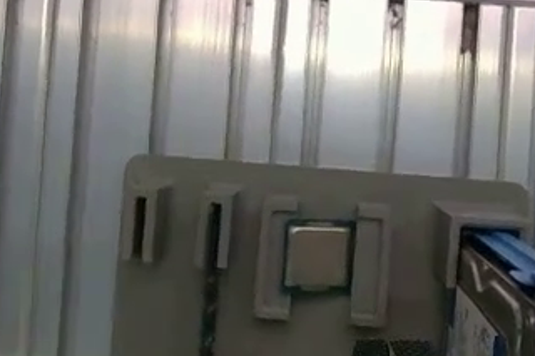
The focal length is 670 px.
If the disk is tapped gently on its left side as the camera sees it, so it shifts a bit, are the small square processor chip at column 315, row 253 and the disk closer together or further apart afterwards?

further apart

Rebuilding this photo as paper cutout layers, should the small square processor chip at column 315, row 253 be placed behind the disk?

yes

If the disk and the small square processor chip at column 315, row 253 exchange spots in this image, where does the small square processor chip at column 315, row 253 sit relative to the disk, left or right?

right

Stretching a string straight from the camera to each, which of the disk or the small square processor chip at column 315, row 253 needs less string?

the disk

